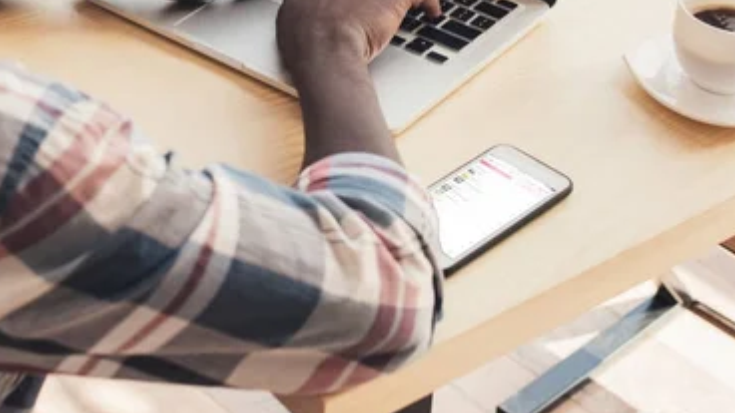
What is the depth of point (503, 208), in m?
1.155
